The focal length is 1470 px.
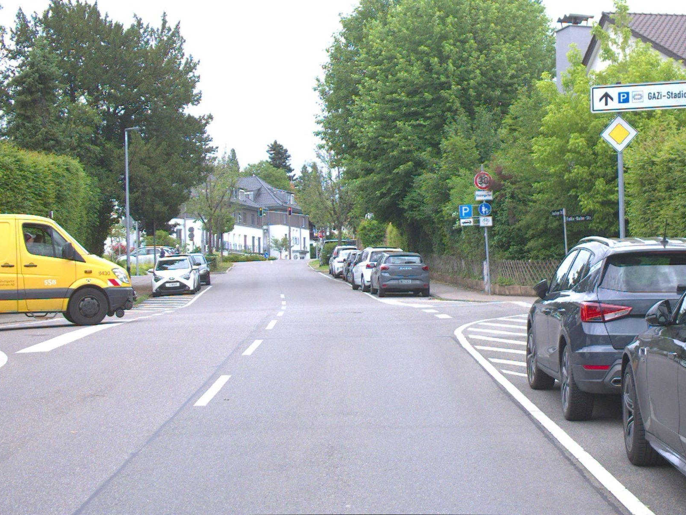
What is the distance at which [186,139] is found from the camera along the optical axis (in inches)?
2418

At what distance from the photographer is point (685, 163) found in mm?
22184

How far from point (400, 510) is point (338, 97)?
204ft

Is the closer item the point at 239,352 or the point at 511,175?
the point at 239,352

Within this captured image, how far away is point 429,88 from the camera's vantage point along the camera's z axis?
64.8 metres

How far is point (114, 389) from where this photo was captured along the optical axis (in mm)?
15587

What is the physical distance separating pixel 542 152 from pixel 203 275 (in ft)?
49.1

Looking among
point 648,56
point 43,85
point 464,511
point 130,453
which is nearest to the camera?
point 464,511

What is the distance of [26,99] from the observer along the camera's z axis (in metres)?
62.5

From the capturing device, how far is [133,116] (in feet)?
201

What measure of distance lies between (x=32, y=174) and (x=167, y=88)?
18.1 m

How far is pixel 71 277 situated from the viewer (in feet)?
97.6

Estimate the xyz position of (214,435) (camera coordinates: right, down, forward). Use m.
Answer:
(-1.02, 1.40, 11.65)

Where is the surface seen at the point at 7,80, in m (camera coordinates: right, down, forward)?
(-14.24, -7.47, 62.46)

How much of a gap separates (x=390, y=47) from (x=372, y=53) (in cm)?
275

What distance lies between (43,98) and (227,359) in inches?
1512

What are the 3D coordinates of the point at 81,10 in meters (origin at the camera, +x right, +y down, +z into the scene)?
(-10.80, -10.12, 60.82)

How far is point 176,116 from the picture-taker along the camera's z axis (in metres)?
61.0

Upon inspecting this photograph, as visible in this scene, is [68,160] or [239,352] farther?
[68,160]

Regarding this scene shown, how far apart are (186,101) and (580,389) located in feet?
168

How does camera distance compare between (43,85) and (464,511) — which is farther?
(43,85)

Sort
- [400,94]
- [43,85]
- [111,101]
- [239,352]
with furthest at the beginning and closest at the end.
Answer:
[400,94], [111,101], [43,85], [239,352]

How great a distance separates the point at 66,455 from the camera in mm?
10765
